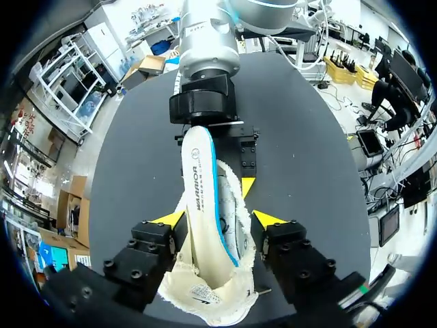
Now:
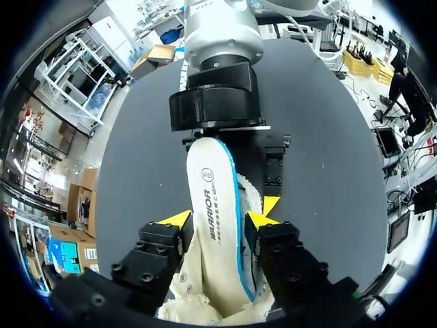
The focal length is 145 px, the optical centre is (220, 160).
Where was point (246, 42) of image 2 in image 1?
[226, 59]
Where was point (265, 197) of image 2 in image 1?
[243, 179]
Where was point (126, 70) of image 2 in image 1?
[116, 79]
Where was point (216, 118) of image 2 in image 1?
[202, 110]
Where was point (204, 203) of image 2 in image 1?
[192, 177]
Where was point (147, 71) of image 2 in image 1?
[138, 81]
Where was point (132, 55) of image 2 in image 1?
[123, 64]
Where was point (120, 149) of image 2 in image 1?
[115, 149]
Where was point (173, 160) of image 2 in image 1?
[165, 156]
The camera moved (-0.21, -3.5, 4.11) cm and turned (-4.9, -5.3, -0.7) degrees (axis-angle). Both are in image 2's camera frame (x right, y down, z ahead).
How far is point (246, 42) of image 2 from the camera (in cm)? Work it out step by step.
Match in image 1: (226, 59)
Lens distortion: too large to triangulate
Depth ≈ 10.6 cm
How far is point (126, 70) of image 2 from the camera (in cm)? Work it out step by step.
Match in image 1: (116, 79)
Lens distortion: too large to triangulate
Depth ≈ 248.5 cm
